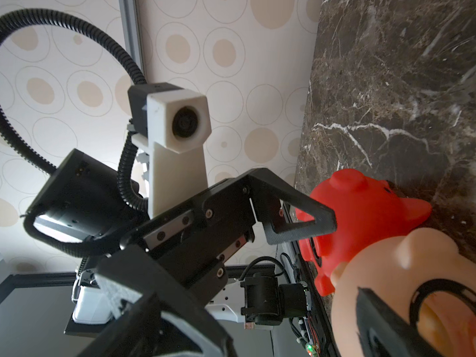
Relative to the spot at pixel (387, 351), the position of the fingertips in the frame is higher.
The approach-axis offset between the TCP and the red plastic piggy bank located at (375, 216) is 101 millimeters.
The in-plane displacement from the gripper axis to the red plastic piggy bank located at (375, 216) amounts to 103 millimeters right and 32 millimeters down.
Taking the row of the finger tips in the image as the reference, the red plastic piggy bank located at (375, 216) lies above it.
